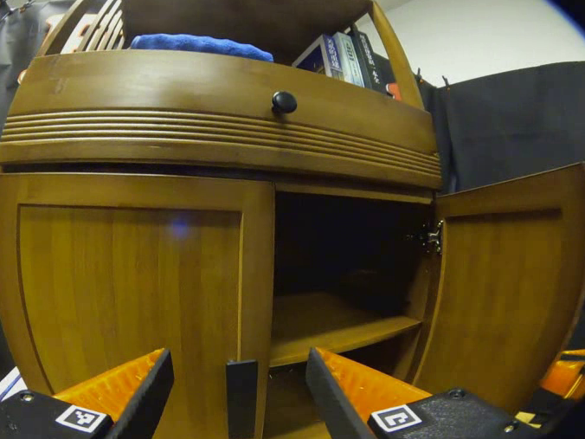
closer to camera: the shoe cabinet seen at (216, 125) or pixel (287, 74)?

the shoe cabinet seen at (216, 125)

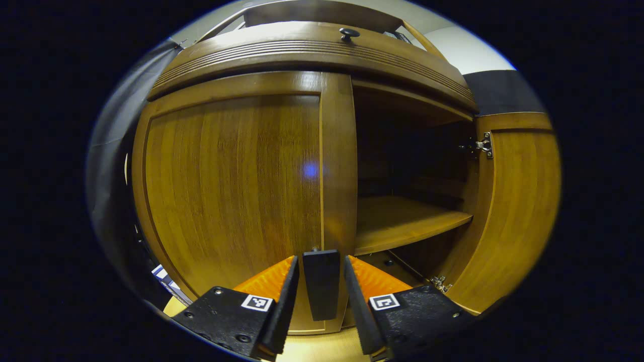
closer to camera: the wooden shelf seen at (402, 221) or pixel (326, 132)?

pixel (326, 132)

